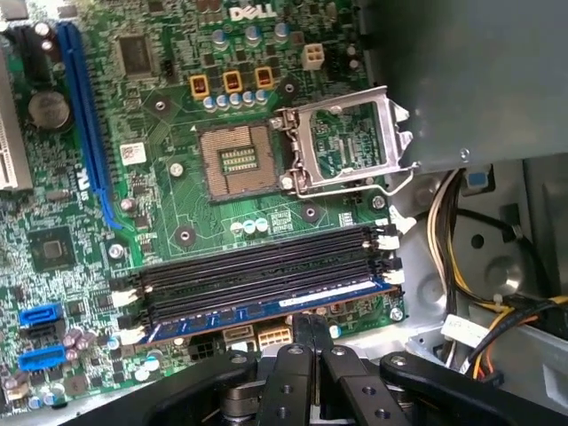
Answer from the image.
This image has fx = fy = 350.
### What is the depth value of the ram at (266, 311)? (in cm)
18.5 centimetres.

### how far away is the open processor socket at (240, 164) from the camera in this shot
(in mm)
204 millimetres.

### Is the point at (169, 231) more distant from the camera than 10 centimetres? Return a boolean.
True

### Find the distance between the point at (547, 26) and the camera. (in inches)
4.2 inches.

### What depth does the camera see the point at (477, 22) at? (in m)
0.132 metres.

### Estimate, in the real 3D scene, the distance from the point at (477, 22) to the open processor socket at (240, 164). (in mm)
130 millimetres.

